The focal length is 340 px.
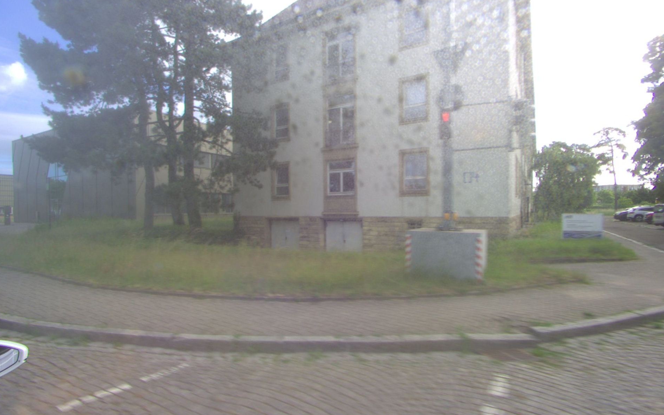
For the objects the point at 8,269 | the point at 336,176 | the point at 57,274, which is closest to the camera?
the point at 57,274

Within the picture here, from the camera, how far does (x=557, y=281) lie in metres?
6.72

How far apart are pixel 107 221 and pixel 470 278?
91.6 feet

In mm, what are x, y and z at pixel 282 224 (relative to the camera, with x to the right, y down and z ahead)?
(-3096, 1034, 21675)

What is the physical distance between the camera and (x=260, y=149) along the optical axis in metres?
19.0

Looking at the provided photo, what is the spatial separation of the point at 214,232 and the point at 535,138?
18505 mm

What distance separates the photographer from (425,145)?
16.6m

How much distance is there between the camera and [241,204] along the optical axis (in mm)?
23049

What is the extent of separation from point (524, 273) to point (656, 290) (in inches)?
94.1

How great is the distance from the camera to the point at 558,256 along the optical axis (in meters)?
11.1

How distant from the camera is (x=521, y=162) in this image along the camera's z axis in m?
23.7

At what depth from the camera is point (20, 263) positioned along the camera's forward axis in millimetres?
8646

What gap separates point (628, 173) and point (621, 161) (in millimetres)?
35946

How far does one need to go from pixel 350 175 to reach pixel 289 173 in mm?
4285

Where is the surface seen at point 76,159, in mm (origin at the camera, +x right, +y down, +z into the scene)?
(-10156, -1843, 13653)

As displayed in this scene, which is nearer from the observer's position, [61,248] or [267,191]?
[61,248]

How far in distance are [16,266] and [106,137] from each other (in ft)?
21.5

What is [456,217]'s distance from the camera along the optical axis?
7.12 metres

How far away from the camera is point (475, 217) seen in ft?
50.7

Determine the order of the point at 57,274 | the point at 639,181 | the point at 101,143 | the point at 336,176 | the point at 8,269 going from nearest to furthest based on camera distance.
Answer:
the point at 57,274
the point at 8,269
the point at 101,143
the point at 336,176
the point at 639,181

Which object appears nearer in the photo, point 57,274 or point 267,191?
point 57,274

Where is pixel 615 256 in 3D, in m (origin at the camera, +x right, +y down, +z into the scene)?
(8.71, 1.44, 10.52)

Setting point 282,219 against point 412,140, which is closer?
point 412,140
